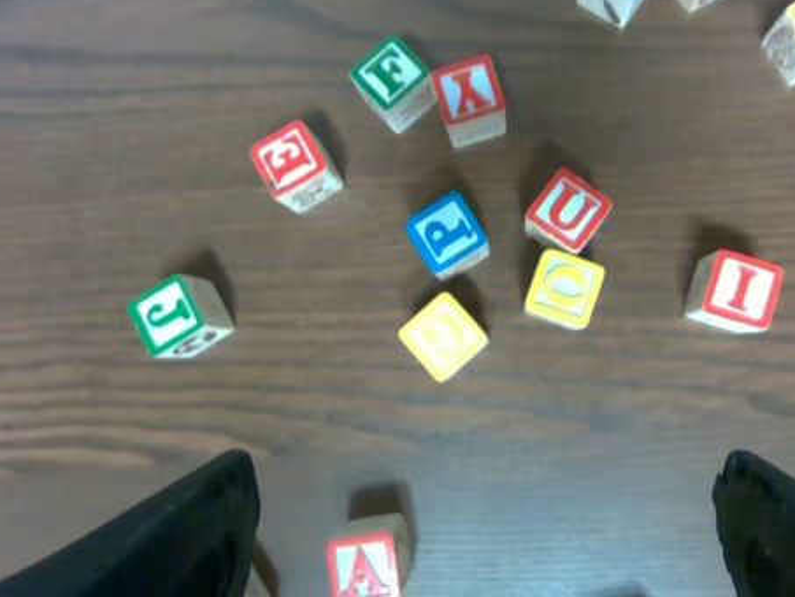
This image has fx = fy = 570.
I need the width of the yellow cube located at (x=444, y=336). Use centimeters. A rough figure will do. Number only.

3

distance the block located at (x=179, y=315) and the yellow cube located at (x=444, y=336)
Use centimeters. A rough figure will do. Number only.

13

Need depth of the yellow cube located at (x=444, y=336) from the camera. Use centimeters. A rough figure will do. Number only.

26

